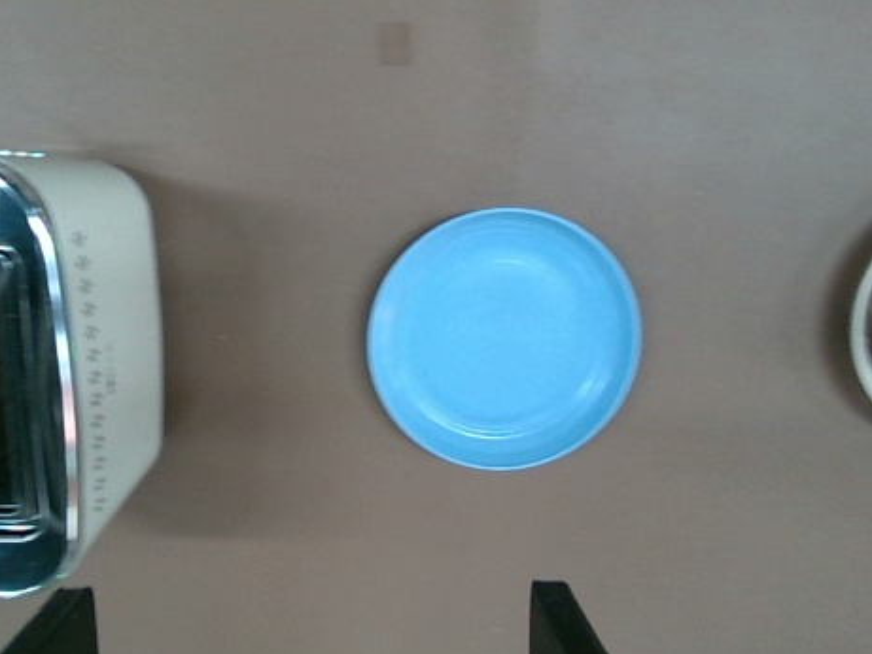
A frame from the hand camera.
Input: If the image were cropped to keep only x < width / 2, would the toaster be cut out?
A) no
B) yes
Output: A) no
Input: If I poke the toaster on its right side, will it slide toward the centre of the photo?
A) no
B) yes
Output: A) no
